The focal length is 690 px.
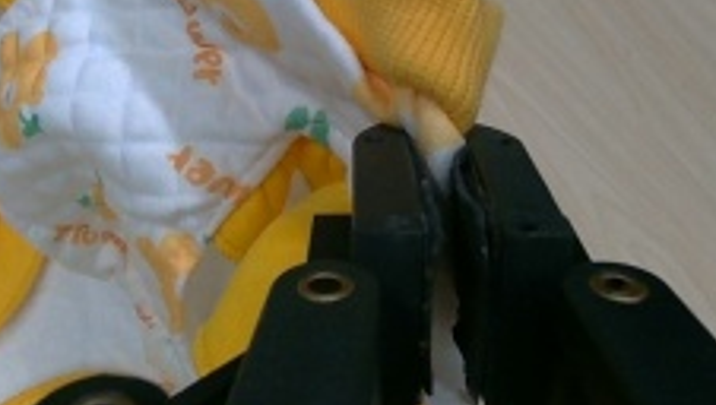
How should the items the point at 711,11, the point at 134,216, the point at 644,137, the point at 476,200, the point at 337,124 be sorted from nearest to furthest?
the point at 476,200 → the point at 337,124 → the point at 134,216 → the point at 644,137 → the point at 711,11

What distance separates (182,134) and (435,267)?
6.6 cm

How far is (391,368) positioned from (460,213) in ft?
0.071

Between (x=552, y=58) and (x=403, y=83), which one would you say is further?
(x=552, y=58)

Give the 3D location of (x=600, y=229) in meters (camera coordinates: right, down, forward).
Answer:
(0.106, 0.011, 0.301)

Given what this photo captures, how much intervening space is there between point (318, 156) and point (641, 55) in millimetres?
269

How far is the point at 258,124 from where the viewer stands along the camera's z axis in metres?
0.126

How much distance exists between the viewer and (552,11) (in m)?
0.342

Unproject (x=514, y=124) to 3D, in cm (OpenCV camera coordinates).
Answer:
(7.2, -3.6, 31.4)

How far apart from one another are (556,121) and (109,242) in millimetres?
215

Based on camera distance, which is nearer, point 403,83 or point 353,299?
point 353,299

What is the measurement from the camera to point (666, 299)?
0.067m

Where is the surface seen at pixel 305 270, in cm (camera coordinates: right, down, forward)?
(-0.5, 0.7, 7.3)

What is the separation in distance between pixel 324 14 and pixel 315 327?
0.172ft

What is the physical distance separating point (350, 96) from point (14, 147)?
98 millimetres

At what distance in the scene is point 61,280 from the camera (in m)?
0.256

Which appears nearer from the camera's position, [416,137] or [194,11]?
[416,137]

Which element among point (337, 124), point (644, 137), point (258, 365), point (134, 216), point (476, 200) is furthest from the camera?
point (644, 137)

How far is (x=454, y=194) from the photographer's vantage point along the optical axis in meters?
0.092

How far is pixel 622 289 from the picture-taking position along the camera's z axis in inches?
2.74

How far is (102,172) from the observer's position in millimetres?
145

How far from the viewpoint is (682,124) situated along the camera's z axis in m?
0.328

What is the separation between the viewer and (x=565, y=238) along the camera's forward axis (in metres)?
0.074
